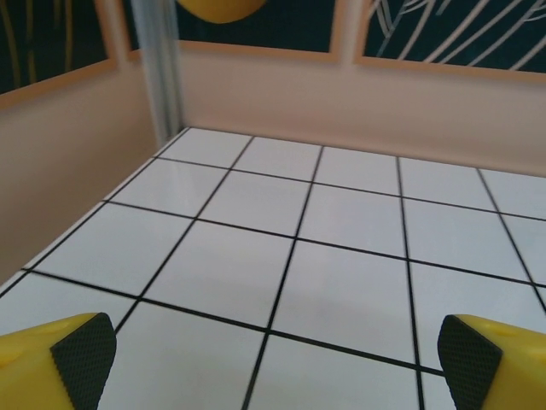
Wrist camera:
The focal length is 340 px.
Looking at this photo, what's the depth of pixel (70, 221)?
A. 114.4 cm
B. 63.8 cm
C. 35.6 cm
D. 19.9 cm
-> C.
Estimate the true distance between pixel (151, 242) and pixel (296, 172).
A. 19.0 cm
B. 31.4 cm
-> A.
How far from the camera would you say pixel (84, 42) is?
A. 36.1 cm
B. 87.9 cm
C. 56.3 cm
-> A.
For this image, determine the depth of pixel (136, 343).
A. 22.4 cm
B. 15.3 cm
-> A.
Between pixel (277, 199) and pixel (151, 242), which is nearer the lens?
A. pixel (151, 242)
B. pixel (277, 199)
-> A.
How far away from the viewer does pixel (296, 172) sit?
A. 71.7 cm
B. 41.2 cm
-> B.
